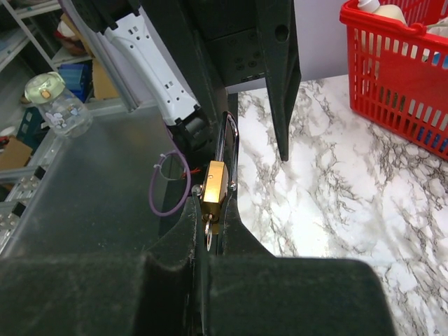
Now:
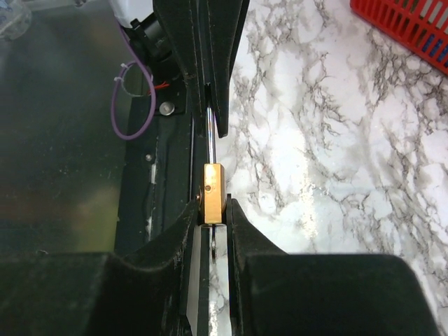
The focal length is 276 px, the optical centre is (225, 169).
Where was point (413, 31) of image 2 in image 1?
[406, 125]
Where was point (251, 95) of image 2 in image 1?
[272, 178]
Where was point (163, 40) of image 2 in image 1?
[199, 132]
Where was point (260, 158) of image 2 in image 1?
[282, 233]
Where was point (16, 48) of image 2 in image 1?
[76, 144]
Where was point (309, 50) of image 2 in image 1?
[319, 141]
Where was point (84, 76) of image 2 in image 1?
[128, 164]
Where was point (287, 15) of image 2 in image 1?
[299, 115]
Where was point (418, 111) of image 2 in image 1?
[425, 189]
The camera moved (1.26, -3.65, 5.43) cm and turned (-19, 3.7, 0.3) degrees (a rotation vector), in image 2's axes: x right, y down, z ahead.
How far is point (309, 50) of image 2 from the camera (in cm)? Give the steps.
Match in image 1: (319, 141)
Lens distortion: small
Corrected for the turn = (319, 141) rotated by (19, -3.7, -0.3) degrees = (307, 43)
Disparity in y = 43 - 50 = -7 px, too small to triangulate
Estimated depth ~ 52.1 cm
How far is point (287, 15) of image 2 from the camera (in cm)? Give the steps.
Match in image 1: (299, 115)
Lens distortion: small
Corrected for the turn = (299, 115) rotated by (19, -3.7, -0.3) degrees = (288, 11)
Disparity in y = 11 - 15 = -4 px, too small to triangulate
Estimated depth ~ 55.9 cm
